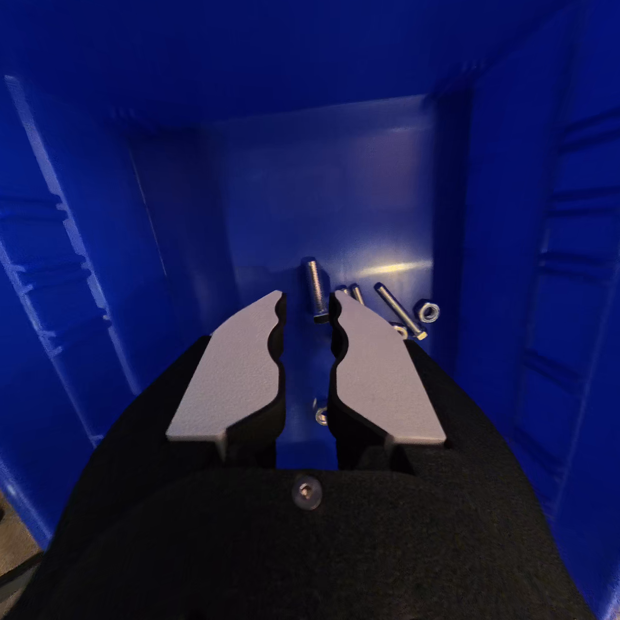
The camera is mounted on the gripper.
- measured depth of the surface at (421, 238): 0.16 meters
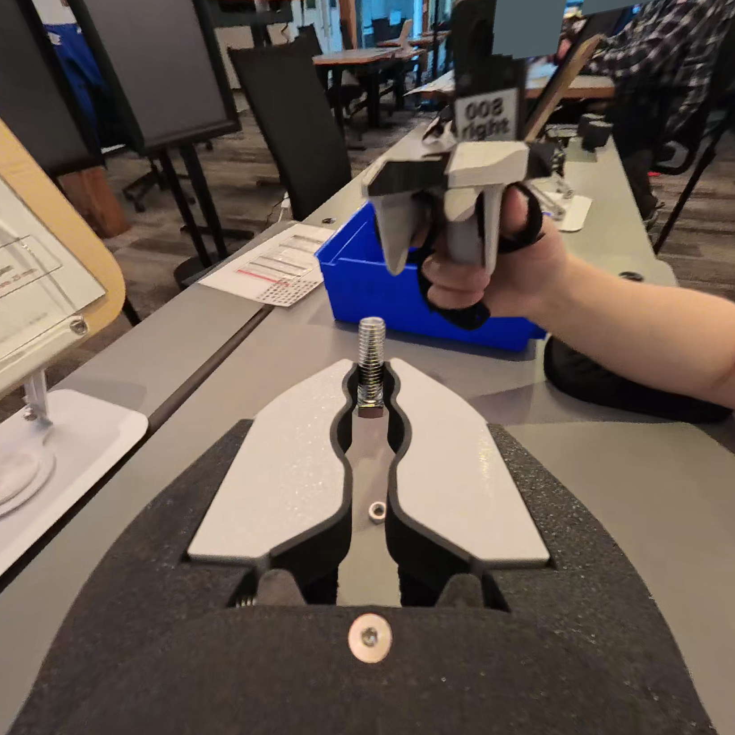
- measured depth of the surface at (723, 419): 0.36 meters
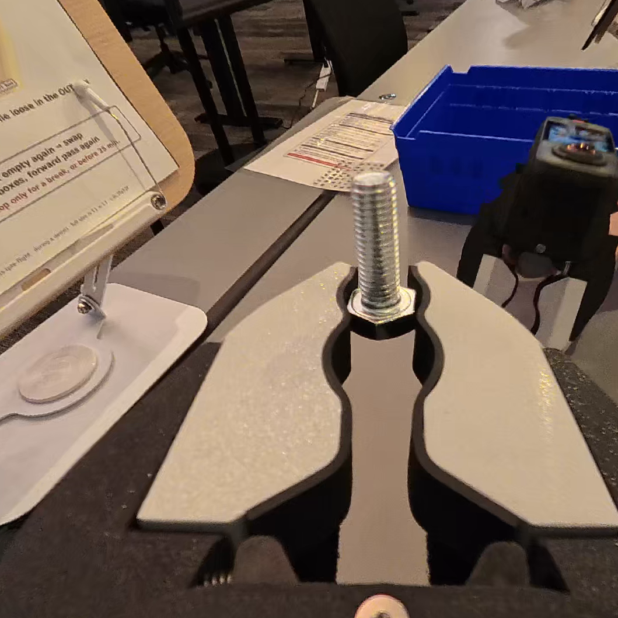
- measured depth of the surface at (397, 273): 0.11 meters
